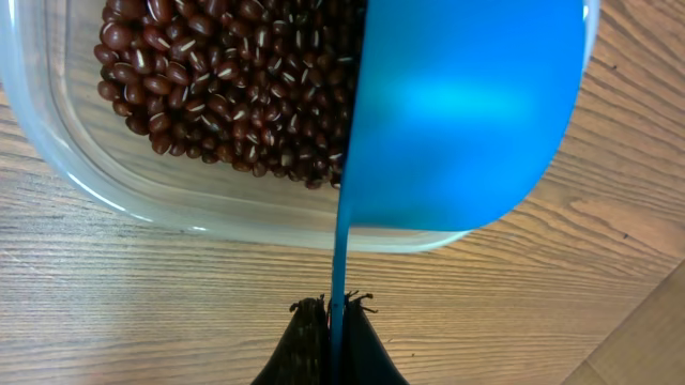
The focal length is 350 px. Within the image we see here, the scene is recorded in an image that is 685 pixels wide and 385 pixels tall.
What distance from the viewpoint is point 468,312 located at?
1.042ft

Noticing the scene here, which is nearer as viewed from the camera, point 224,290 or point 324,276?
point 224,290

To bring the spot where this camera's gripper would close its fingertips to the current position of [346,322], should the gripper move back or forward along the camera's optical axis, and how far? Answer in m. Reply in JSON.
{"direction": "back", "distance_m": 0.018}

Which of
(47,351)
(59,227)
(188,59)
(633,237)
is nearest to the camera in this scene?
(188,59)

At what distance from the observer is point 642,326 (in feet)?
1.367

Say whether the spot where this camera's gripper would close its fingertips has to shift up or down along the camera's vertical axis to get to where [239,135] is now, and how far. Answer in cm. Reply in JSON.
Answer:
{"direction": "up", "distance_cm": 5.4}

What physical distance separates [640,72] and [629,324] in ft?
1.174

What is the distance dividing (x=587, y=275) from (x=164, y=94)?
0.407 m

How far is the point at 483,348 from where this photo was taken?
0.363m

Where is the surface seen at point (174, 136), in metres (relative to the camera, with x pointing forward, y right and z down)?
(0.115, -0.055, -0.018)

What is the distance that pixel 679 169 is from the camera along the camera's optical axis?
0.986 ft

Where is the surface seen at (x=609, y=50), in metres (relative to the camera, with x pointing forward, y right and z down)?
(0.212, 0.166, -0.087)

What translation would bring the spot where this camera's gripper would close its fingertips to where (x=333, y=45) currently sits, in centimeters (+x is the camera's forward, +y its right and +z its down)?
(2.1, -0.2, -8.3)

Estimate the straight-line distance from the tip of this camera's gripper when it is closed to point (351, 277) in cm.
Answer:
15.5

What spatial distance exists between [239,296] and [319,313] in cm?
16.2

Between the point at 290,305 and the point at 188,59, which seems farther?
the point at 290,305

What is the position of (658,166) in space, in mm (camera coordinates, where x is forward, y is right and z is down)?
(289, 268, -21)

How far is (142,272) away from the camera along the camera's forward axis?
0.194 metres

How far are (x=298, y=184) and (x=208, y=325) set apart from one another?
11.9 centimetres

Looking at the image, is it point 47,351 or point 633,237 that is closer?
point 47,351

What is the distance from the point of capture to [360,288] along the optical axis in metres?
0.256

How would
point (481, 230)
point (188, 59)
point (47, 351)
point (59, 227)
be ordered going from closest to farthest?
1. point (188, 59)
2. point (59, 227)
3. point (47, 351)
4. point (481, 230)

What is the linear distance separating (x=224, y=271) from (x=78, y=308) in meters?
0.081

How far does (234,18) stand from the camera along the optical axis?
0.104 metres

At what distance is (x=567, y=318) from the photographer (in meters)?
0.387

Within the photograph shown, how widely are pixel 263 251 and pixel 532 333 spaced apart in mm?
331

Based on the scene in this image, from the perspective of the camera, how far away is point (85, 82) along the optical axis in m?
0.138
